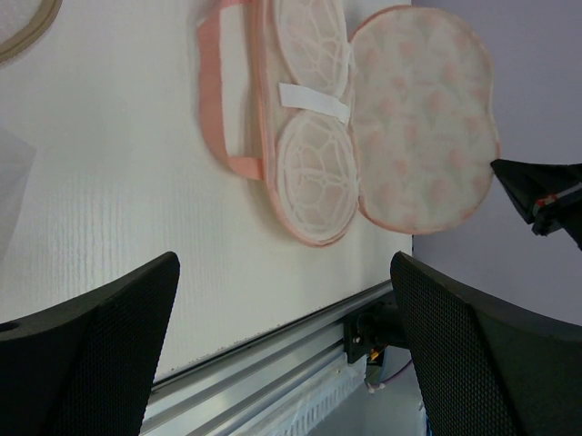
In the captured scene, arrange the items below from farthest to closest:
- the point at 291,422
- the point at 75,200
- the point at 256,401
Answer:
the point at 291,422, the point at 256,401, the point at 75,200

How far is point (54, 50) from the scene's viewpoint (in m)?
0.20

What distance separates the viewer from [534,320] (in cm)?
8.0

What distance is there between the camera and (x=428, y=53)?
0.46 meters

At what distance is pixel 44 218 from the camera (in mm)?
202

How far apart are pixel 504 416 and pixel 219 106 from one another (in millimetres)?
288

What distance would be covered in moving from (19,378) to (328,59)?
16.41 inches

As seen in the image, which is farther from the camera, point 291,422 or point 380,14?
point 380,14

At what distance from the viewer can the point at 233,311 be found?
32.5 centimetres

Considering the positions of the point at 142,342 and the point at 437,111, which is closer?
the point at 142,342

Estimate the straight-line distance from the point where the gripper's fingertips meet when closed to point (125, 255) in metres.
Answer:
0.14

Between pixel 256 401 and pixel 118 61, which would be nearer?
pixel 118 61

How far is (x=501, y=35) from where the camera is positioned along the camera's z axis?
0.72 m

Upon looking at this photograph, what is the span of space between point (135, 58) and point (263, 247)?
195 millimetres

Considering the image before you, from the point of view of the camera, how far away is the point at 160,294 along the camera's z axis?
5.09 inches

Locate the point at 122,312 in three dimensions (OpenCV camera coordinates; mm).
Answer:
(-48, 26, 100)

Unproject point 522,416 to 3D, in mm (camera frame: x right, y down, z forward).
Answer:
(46, 39, 70)

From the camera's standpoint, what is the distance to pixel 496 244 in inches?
29.14

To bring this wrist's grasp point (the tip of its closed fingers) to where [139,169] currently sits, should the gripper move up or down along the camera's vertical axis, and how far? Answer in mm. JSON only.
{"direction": "up", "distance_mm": 54}

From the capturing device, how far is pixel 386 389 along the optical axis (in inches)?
24.40

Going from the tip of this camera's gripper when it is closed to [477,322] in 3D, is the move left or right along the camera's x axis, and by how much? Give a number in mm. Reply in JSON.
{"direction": "right", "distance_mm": 48}

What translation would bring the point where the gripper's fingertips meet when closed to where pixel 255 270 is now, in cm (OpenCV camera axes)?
(-3.2, 3.1, 19.8)

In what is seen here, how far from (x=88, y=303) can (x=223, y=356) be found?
244mm

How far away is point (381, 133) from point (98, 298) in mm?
439

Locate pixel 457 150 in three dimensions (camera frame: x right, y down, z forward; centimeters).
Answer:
(21.1, -8.9, 45.2)

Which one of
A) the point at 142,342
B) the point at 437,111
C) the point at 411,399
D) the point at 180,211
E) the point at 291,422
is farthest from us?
the point at 411,399

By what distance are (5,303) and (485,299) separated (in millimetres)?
227
